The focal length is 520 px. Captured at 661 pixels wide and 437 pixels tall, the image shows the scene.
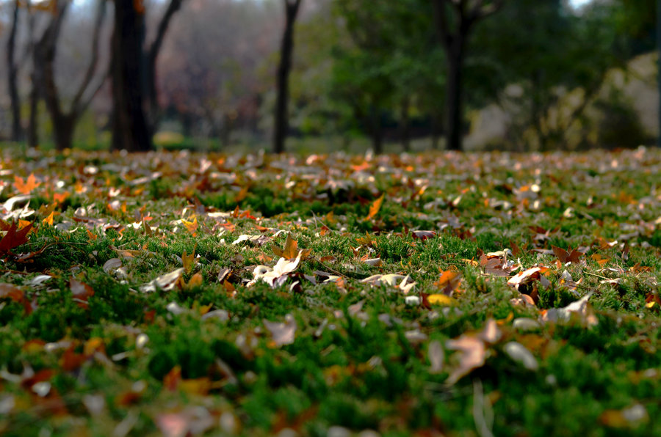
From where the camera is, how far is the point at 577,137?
20.0 meters

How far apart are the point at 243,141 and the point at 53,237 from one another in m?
37.1

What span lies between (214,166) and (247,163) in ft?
1.73

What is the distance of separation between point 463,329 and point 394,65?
18.2 metres

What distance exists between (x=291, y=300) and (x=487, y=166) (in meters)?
5.15

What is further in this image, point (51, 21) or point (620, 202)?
point (51, 21)

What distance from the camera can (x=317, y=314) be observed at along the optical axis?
215 centimetres

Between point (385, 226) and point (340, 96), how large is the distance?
1999 cm

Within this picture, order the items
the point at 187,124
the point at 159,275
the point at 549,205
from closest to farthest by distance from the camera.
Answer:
the point at 159,275, the point at 549,205, the point at 187,124

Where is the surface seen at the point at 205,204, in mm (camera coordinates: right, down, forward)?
(-1032, -112, 4270)

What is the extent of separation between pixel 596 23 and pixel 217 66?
77.3 feet

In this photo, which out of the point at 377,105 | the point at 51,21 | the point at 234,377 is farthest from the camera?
the point at 377,105

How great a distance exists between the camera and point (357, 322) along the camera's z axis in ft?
6.45

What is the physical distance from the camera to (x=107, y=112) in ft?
129

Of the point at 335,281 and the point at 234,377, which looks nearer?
the point at 234,377

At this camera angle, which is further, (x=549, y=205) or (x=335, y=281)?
(x=549, y=205)

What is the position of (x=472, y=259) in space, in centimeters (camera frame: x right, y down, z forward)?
(81, 23, 294)

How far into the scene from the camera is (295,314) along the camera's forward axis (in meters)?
2.12

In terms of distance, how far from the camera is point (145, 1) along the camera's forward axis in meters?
16.0

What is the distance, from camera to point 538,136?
20312 millimetres

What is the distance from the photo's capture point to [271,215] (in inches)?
163

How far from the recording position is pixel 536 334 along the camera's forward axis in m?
1.98

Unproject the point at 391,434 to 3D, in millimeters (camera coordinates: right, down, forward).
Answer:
(158, 556, 1330)
